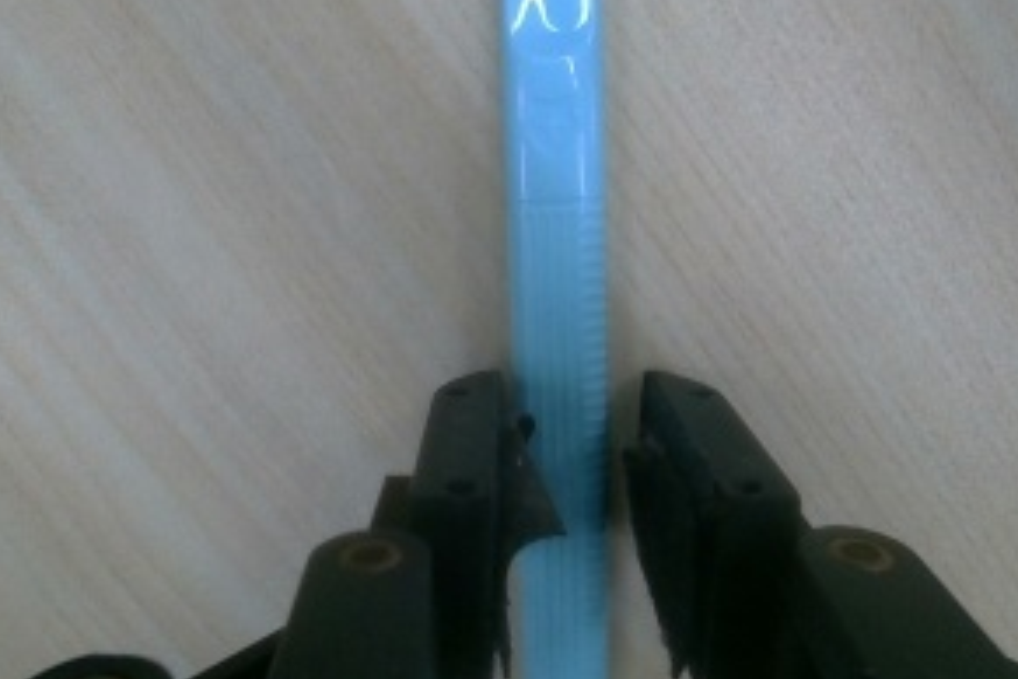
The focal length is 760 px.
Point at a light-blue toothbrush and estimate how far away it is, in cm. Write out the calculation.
Pixel: (561, 313)
Edge pixels: (515, 370), (606, 367)
Apparent span = √((606 - 515)² + (370 - 367)²) = 91 px
Actual span ≈ 1.2 cm
Depth = focal length · actual span / apparent span = 760 · 1.2 / 91 = 10.0 cm
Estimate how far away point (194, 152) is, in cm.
10.2
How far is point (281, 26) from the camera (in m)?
0.097
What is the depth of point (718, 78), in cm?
9.3
